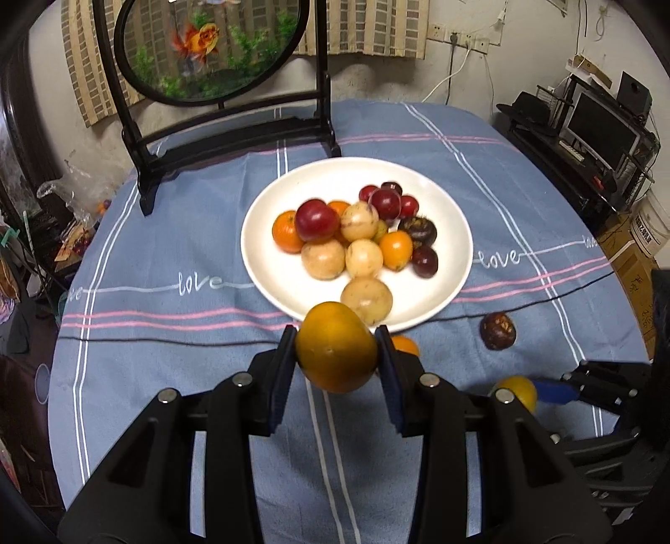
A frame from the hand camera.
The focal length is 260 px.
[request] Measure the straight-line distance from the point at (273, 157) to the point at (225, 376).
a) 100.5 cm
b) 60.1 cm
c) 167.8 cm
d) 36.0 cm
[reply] d
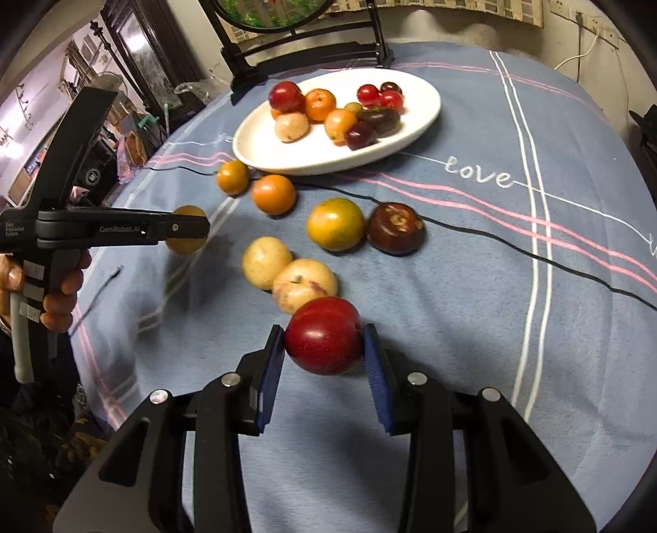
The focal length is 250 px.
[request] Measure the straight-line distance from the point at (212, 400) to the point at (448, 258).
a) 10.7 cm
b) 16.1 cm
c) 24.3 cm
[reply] b
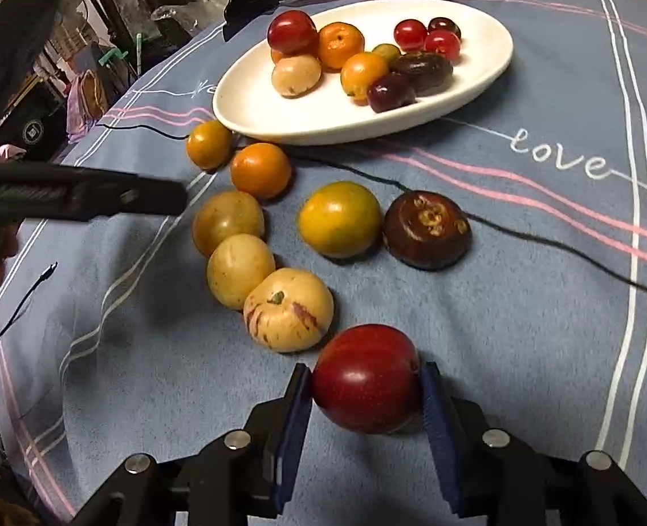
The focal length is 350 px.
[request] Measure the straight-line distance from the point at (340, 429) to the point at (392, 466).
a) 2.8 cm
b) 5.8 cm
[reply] a
